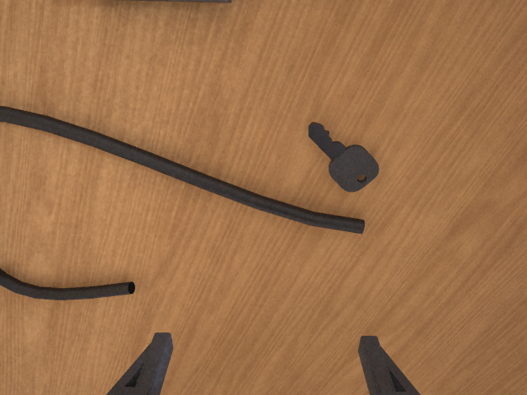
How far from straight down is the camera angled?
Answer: 28 degrees
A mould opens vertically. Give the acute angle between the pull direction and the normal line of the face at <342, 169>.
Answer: 0 degrees
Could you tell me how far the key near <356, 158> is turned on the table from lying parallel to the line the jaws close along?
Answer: 44 degrees
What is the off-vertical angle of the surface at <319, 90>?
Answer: 90 degrees
